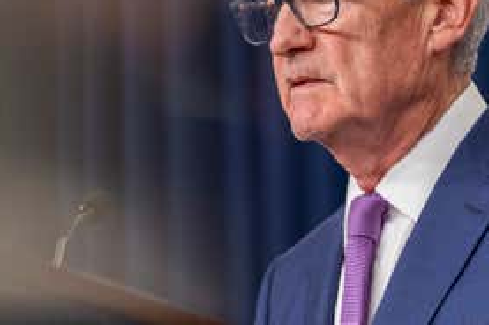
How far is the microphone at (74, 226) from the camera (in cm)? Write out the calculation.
Edges: (104, 191), (51, 263)
True size across the line of sight ≈ 13.7 cm
Apparent size = √((104 − 51)² + (263 − 191)²) = 89 px
Focal length ≈ 3590 px
Distance from the camera = focal length × true size / apparent size = 3590 × 13.7 / 89 = 552.6 cm
